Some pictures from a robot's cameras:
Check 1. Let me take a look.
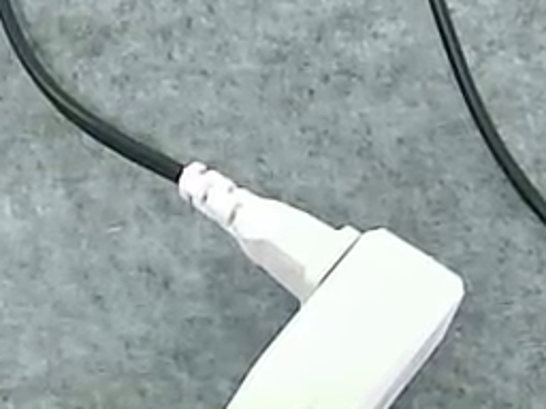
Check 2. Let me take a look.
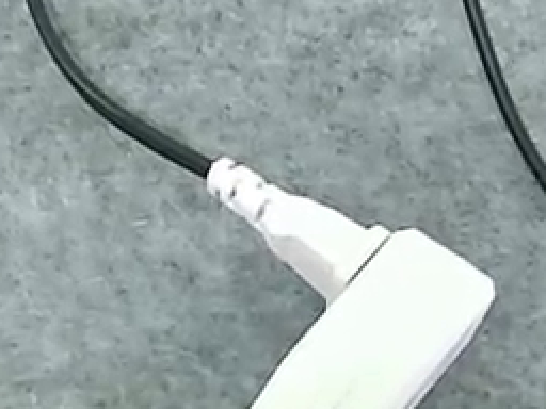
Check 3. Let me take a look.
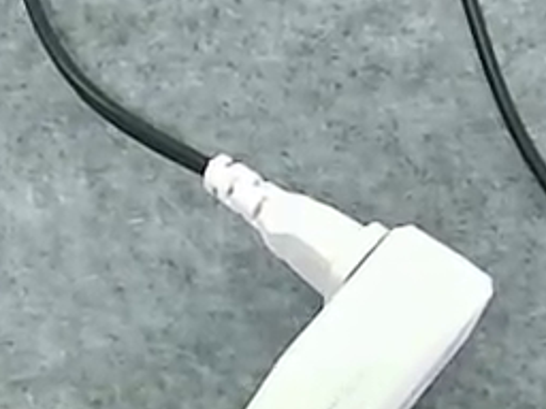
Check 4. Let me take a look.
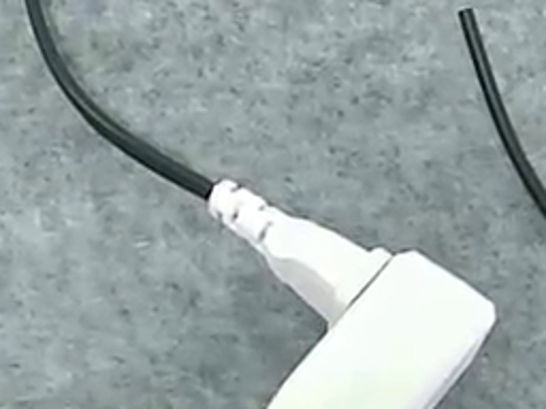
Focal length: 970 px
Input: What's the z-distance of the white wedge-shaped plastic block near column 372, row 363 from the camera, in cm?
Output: I'd estimate 16.7 centimetres.
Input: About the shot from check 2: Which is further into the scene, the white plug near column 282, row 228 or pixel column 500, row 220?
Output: Probably pixel column 500, row 220.
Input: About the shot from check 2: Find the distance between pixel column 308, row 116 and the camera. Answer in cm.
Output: Approximately 21.5 centimetres.
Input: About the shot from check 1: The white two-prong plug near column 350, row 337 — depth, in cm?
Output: Somewhere near 16.7 centimetres.
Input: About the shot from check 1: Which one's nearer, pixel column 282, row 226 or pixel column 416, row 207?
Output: I'd say pixel column 282, row 226.
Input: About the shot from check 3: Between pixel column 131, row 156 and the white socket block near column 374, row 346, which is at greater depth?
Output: I think pixel column 131, row 156.
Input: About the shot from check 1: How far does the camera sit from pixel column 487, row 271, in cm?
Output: About 21.0 centimetres from the camera.
